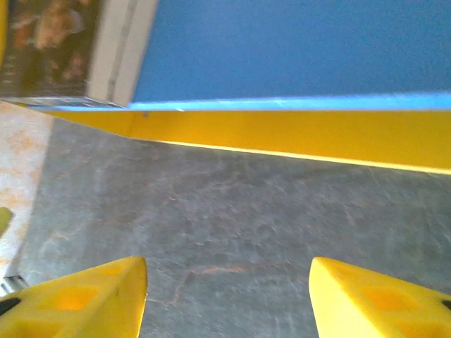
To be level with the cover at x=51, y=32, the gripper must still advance 165 mm.
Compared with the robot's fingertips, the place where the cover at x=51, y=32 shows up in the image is higher.
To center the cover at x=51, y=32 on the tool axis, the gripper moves 137 mm to the left and 74 mm up.
